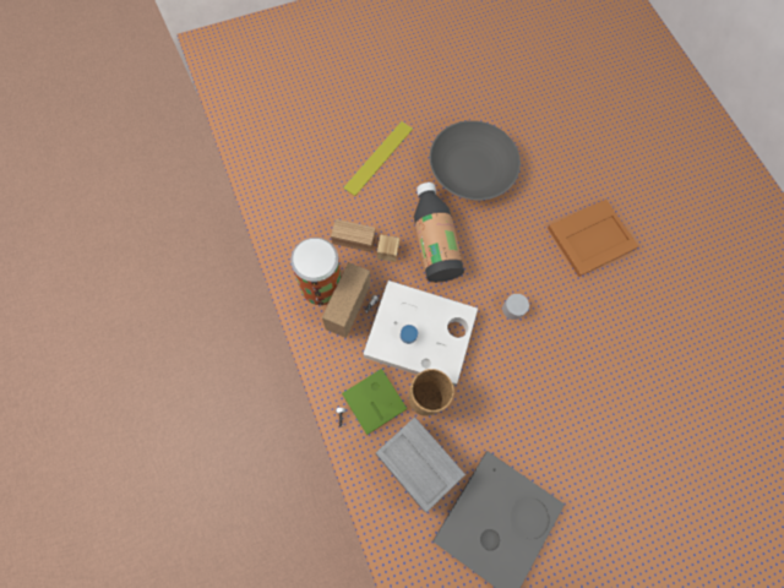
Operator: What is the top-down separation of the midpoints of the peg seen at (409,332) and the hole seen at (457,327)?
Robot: 8 cm.
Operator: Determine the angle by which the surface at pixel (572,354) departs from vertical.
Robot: 90 degrees.
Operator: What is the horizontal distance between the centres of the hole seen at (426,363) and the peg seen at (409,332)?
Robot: 5 cm.
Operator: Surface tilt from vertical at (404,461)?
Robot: 90 degrees.
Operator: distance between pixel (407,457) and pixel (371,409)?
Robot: 9 cm.
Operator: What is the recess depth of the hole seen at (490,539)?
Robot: 1 cm.
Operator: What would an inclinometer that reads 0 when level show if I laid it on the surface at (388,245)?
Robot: 0 degrees.
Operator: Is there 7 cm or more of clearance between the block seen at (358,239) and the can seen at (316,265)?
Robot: No.
